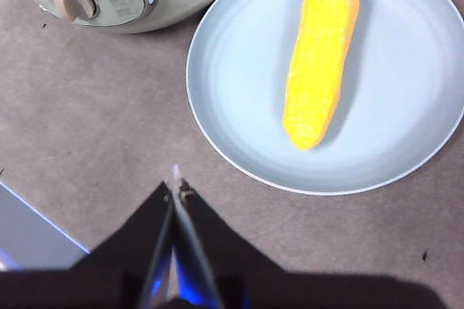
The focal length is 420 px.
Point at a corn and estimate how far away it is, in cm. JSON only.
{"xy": [320, 59], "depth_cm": 29.7}
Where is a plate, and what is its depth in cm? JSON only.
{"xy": [418, 74], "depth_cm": 30.5}
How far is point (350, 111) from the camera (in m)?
0.312
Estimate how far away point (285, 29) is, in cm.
35.0
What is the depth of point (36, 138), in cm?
39.3
